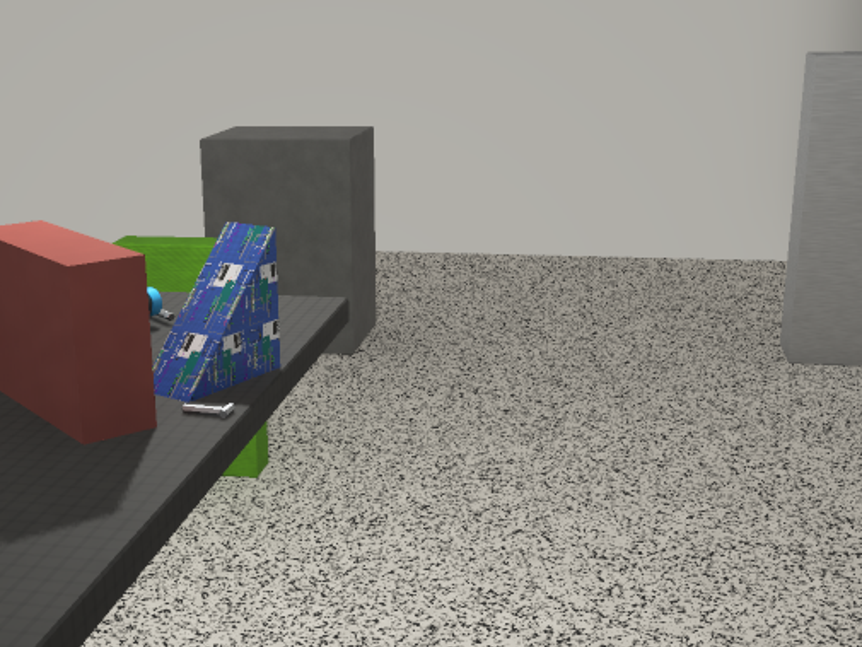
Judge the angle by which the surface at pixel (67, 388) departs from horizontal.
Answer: ~90°.
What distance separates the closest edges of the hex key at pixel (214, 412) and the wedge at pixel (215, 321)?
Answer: ~2.2 cm.
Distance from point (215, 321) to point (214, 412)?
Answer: ~10.5 cm.
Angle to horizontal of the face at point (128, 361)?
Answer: ~90°.
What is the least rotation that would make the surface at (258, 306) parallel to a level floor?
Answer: ~90°.
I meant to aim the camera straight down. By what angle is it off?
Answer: ~75°.
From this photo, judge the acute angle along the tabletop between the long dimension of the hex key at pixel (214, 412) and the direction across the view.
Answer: ~15°.
